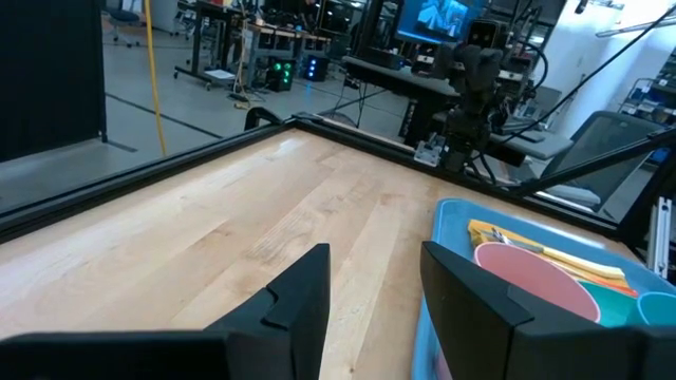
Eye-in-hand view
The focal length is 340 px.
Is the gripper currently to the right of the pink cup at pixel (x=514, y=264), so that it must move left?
no
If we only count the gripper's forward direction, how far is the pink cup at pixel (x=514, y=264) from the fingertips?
Roughly 14.3 cm.
